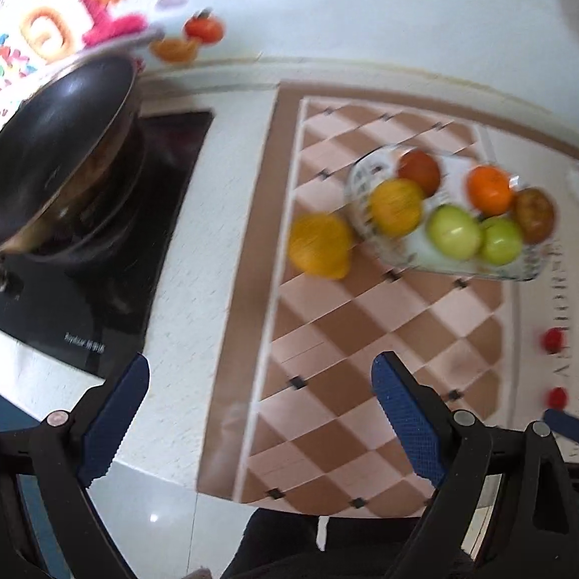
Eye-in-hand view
Tell me the width of the yellow lemon at <321, 241> in the real world. I need it in metres. Just the number.
Answer:
0.057
